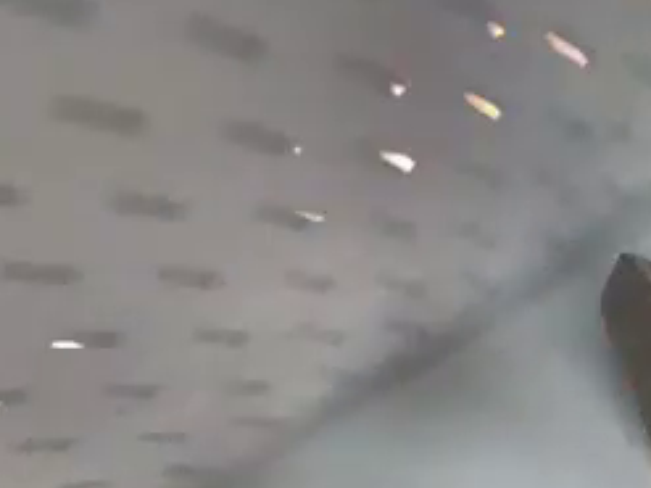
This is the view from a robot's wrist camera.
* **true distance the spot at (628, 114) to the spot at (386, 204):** 77 mm
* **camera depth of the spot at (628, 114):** 243 mm
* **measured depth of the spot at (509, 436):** 252 mm
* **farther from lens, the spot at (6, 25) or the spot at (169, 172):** The spot at (169, 172)
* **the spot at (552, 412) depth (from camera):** 254 mm
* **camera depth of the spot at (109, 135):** 148 mm
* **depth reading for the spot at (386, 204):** 208 mm
